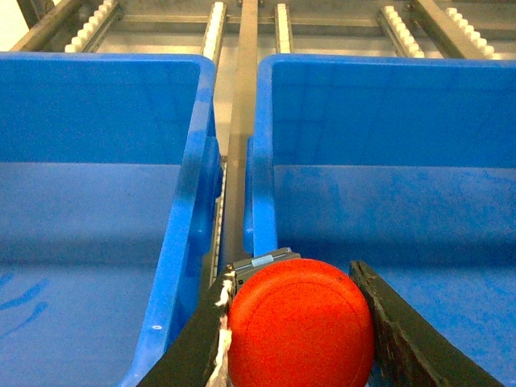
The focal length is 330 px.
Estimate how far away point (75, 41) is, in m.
0.72
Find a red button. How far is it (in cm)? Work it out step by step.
Location: (300, 326)
Endpoints: (228, 322), (372, 322)
Size in the image = 372 − 228 = 144 px
Physical size ≈ 3.5 cm
Distance from the camera = focal length × physical size ÷ size in the image = 330 × 3.5 ÷ 144 = 8.0 cm
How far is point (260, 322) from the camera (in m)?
0.08
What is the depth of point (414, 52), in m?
0.73
